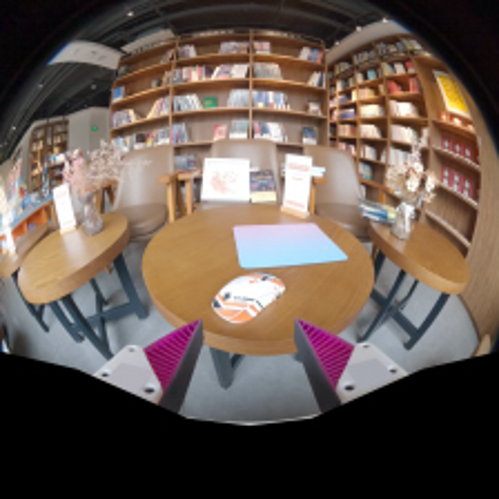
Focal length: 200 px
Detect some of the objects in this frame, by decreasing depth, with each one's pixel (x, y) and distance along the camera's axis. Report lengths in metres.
- dark book: [308, 134]; 1.871 m
- beige leather chair: [337, 199]; 1.242 m
- beige leather chair: [261, 154]; 1.178 m
- beige leather chair: [141, 197]; 1.139 m
- dark book: [261, 183]; 1.136 m
- white framed picture: [223, 179]; 1.123 m
- white sign stand: [297, 168]; 0.611 m
- glass vase: [404, 221]; 0.515 m
- glass vase: [92, 223]; 0.502 m
- pink blue mouse pad: [281, 243]; 0.485 m
- wooden side table: [183, 266]; 0.397 m
- white orange computer mouse: [246, 297]; 0.283 m

